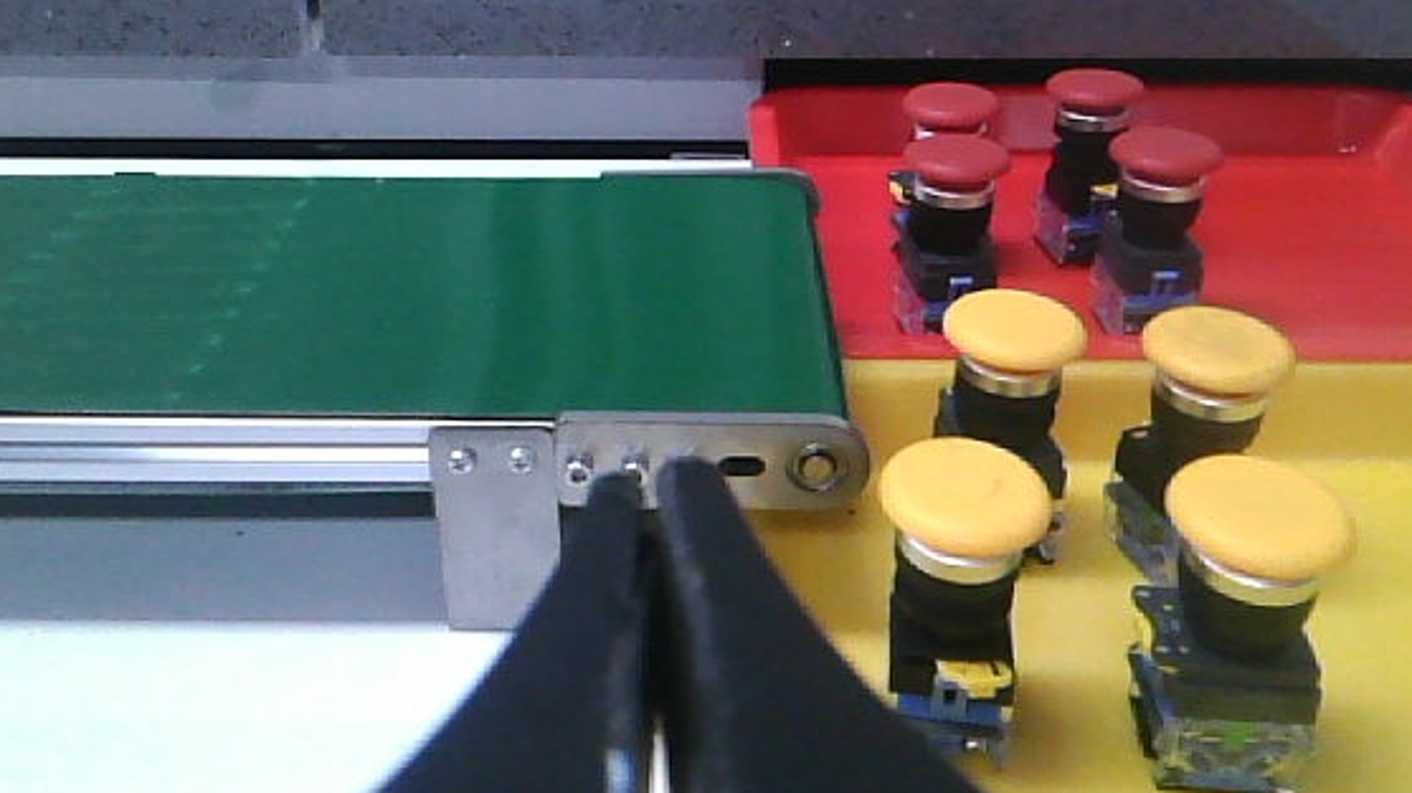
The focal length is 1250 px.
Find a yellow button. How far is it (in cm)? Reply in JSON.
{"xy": [956, 495], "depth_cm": 28.3}
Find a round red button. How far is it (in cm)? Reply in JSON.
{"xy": [946, 102], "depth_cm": 49.3}
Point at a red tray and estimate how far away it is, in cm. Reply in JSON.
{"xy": [1329, 229], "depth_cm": 55.3}
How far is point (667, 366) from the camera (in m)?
0.347
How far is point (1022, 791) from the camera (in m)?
0.300
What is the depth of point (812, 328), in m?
0.364
